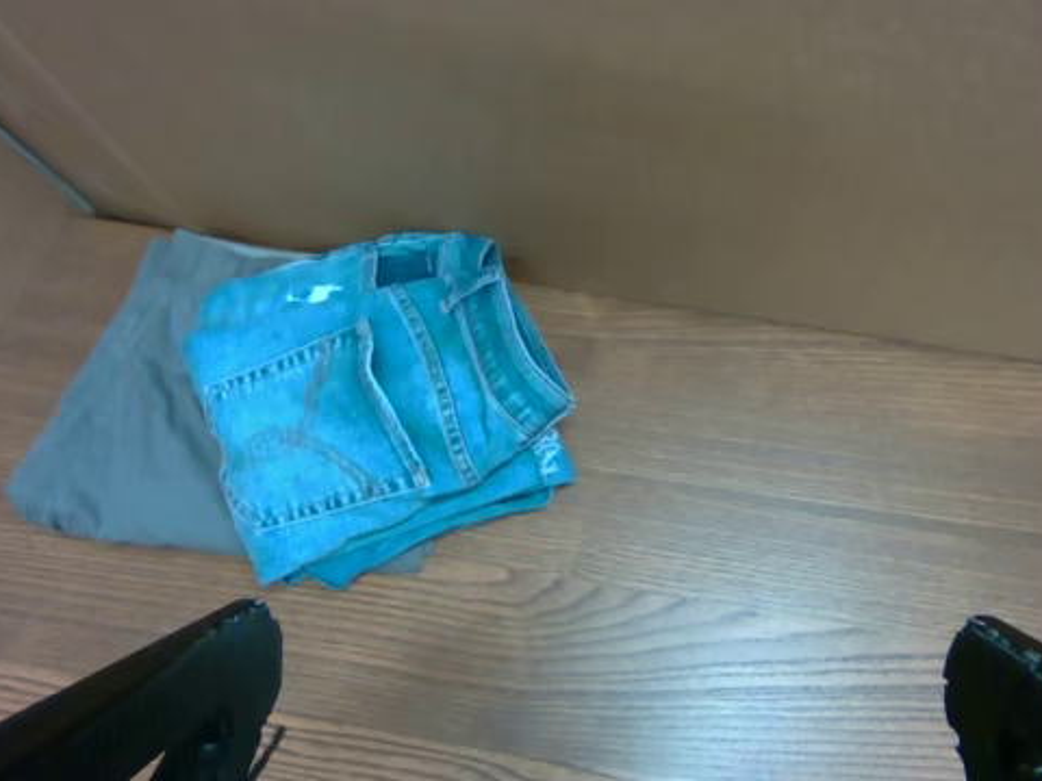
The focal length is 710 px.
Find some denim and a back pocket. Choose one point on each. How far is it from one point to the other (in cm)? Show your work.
Denim: at (383, 389), depth ≈ 49.1 cm
Back pocket: at (320, 456), depth ≈ 48.0 cm
Gap in the image plane ≈ 6.1 cm
Depth gap = 49.1 - 48.0 = 1.1 cm
Total distance = √(gap in the image plane² + depth gap²) = √(6.1² + 1.1²) = 6.2 cm
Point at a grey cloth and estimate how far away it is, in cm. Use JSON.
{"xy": [111, 484], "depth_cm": 50.7}
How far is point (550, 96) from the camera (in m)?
0.435
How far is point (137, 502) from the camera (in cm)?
50.7
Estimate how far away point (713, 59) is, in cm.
39.5
